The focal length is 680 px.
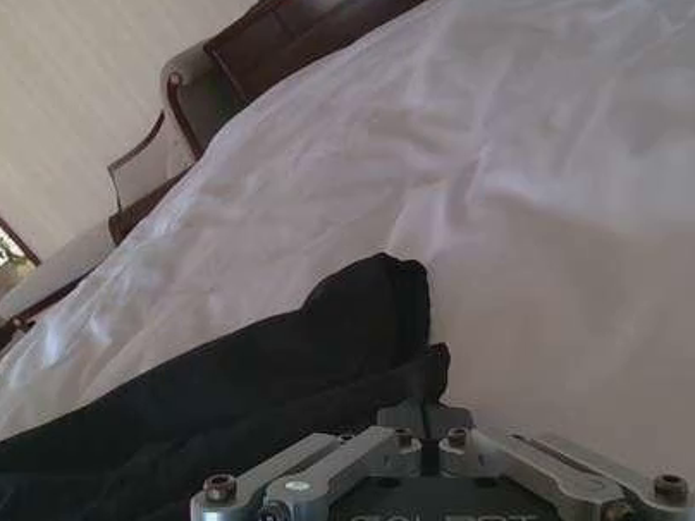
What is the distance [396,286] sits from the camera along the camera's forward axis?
0.36 metres

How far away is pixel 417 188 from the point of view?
53.8 centimetres

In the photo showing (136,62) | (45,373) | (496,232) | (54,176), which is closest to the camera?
(496,232)

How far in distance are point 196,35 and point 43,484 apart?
12.039ft

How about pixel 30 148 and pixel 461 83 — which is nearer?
pixel 461 83

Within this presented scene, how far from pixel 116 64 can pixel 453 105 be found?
3668 mm

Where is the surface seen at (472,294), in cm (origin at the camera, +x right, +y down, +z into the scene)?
(6.3, 1.7, 33.5)

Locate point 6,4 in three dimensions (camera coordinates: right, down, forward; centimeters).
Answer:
(-189.1, -142.5, 384.1)

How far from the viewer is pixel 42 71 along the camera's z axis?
399.7 cm

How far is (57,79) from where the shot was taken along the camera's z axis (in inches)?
157.91

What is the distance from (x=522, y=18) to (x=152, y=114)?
139.82 inches

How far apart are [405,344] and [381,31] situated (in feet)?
4.11

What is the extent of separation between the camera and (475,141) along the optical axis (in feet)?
1.83

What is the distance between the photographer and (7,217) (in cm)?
451.4

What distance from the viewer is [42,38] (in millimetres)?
3905

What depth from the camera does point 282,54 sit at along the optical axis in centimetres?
324.4

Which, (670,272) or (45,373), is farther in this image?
(45,373)

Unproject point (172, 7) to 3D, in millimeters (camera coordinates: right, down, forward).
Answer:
(-938, -1368, 3697)

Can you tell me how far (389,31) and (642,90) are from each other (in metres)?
1.05

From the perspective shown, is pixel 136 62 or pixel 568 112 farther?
pixel 136 62

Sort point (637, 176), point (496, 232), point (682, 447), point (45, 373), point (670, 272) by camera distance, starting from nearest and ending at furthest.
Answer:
1. point (682, 447)
2. point (670, 272)
3. point (637, 176)
4. point (496, 232)
5. point (45, 373)

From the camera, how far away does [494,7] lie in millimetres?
855

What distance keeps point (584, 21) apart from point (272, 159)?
1.537 feet
